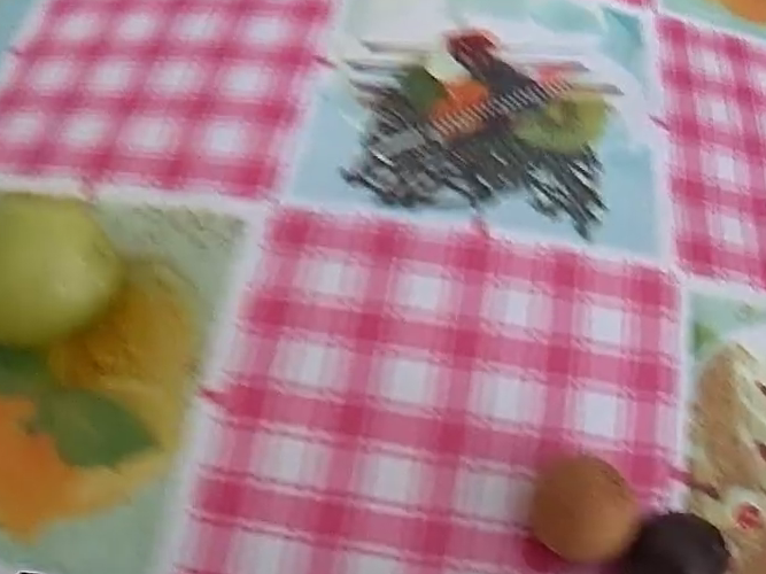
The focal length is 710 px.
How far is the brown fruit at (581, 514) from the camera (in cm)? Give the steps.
Actual size: about 2.5 cm
Edge pixels: (566, 560), (600, 458)
Apparent size = sqrt((600 - 566)^2 + (560 - 458)^2) = 108 px
Distance = focal length * actual size / apparent size = 710 * 2.5 / 108 = 16.4 cm
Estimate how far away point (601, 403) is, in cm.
18.0
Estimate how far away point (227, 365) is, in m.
0.185
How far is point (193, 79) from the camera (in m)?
0.223
